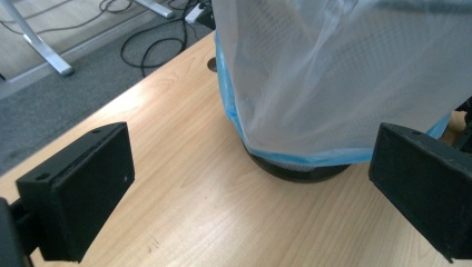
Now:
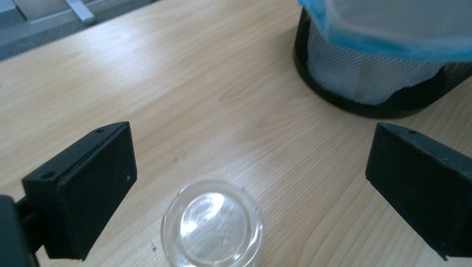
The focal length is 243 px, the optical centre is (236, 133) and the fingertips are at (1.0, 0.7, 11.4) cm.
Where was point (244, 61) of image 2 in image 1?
[199, 144]
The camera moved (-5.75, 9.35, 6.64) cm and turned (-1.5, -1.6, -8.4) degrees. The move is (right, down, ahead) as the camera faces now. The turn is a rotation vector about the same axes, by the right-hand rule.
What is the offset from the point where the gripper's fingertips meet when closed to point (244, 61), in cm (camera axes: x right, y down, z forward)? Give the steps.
Match in image 1: (199, 144)
Lens distortion: small
Without the rotation = (199, 144) rotated by (1.5, 1.6, 8.4) degrees = (205, 133)
Parallax in y = 133 - 61 = 72 px
Pixels from centre = 133 - 133 = 0 px
Depth = (focal length × move down - pixels from centre × move ahead) / parallax = (243 × 9.35 - 0 × 6.64) / 72 = (2272.05 - 0) / 72 = 2272.05 / 72 = 31.6 cm
Right of the camera = (x - centre x) × depth / focal length = (244 - 236) × 31.6 / 243 = 1.0 cm
Down from the camera = (y - centre y) × depth / focal length = (61 - 133) × 31.6 / 243 = -9.4 cm
Offset = (right, down, depth) - fingertips = (1.0, -9.4, 31.6) - (1.0, 0.7, 11.4) = (0.0, -10.1, 20.2) cm
Between the fingers? no
